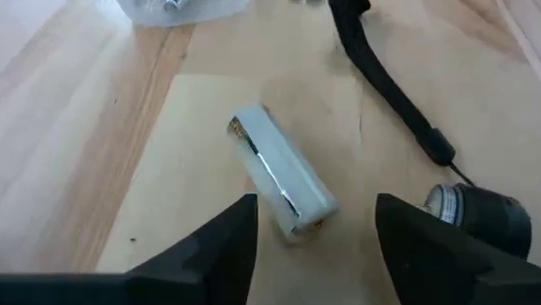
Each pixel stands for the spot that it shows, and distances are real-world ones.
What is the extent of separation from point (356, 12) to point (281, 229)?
12.8cm

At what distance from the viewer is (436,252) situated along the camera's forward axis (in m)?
0.067

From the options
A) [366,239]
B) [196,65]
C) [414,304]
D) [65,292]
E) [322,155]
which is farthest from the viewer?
[196,65]

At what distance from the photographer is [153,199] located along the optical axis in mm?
121

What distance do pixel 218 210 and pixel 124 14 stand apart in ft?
0.489

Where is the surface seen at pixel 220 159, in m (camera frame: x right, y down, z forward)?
(-0.020, 0.003, 0.130)

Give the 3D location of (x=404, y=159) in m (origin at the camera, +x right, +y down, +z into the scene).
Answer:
(0.055, 0.003, 0.127)

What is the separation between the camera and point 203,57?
0.555 feet

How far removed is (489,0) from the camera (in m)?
0.196

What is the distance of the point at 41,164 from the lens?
0.132 meters

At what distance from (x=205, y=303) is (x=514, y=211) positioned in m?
0.092

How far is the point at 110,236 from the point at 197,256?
6.4 centimetres

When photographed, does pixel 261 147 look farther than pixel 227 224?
Yes

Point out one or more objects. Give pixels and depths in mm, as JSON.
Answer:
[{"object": "brass contact", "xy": [235, 127], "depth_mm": 133}]

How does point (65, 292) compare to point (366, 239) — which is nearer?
point (65, 292)

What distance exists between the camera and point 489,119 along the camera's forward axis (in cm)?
13.7

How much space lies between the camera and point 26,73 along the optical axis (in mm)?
166

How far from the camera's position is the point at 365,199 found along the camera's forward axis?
11.7 centimetres
